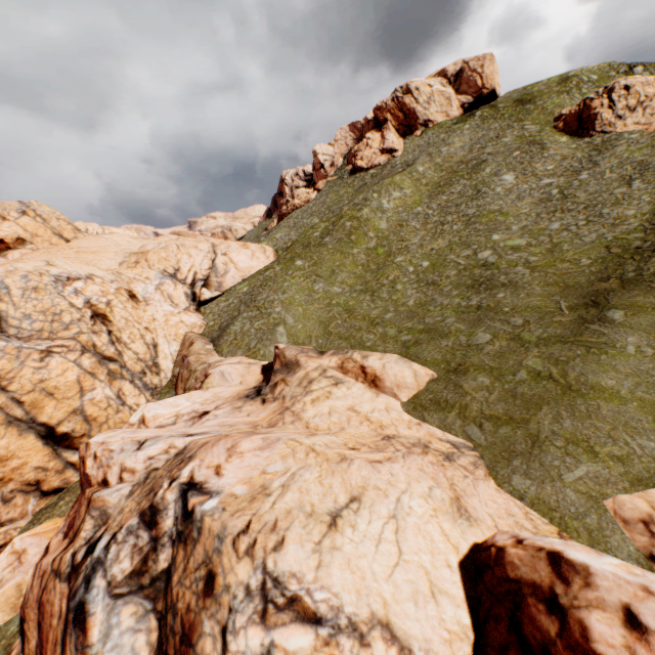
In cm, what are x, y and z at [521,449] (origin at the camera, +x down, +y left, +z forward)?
(492, -780, 1317)

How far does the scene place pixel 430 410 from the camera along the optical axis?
17250 millimetres

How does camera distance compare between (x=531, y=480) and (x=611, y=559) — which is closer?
(x=611, y=559)

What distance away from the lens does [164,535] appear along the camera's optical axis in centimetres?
963

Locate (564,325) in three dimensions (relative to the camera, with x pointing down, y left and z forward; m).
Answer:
(-0.09, -13.29, 18.38)

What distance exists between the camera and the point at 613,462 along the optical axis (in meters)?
11.6

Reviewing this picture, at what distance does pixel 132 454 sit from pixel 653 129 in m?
57.1

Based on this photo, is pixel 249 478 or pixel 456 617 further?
pixel 249 478

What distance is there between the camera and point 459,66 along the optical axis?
69625 millimetres

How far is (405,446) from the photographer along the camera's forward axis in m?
13.3

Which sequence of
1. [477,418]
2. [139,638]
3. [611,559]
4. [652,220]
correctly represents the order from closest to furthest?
1. [611,559]
2. [139,638]
3. [477,418]
4. [652,220]

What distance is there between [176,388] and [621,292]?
106 ft

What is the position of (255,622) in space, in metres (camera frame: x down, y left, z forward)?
(6.48, 1.58, 7.19)

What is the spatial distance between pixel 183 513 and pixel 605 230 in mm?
32699

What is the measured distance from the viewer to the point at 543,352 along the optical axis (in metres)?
17.3

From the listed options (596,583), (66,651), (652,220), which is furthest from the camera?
(652,220)

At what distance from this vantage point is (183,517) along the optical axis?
9422 mm

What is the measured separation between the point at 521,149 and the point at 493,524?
52792 millimetres

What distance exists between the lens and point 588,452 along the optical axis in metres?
12.2

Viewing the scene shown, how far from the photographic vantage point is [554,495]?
11445 mm

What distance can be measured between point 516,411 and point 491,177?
127 feet

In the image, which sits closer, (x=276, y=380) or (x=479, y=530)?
(x=479, y=530)

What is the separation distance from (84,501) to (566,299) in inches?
1073
